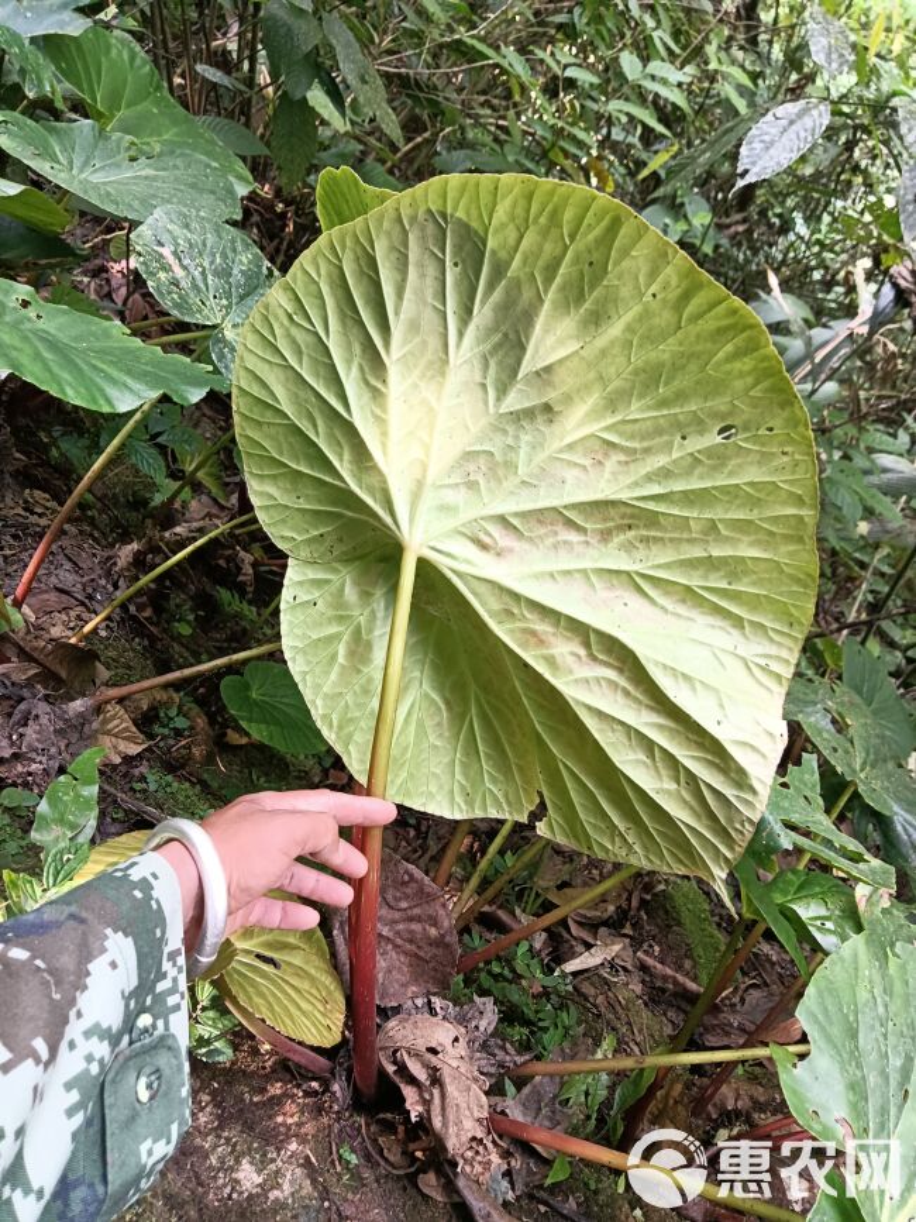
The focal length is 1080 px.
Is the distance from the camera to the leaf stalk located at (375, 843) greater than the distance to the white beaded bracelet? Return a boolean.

true

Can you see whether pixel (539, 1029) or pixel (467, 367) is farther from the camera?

pixel (539, 1029)

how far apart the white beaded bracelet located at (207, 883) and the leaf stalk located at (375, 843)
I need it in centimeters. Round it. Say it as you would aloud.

sixteen centimetres

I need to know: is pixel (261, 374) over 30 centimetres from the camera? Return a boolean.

true

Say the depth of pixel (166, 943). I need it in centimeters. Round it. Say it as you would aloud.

forty-nine centimetres

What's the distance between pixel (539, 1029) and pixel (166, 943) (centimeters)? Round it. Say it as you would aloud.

forty-six centimetres

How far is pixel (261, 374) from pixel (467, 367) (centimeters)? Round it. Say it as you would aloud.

twelve centimetres

